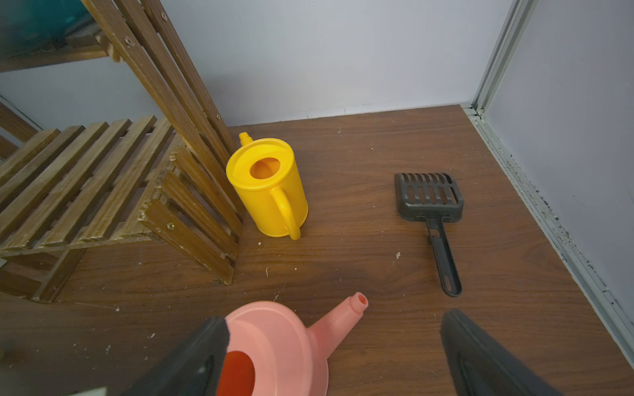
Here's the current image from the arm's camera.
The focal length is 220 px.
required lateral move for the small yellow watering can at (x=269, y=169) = left
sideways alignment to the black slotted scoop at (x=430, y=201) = 15.3 cm right
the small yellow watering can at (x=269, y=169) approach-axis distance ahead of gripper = 24.7 cm
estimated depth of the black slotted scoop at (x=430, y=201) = 33.8 cm
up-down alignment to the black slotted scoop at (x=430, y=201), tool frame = 6.5 cm down
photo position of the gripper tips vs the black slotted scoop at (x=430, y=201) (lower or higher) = lower
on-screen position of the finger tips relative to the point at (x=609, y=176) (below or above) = below
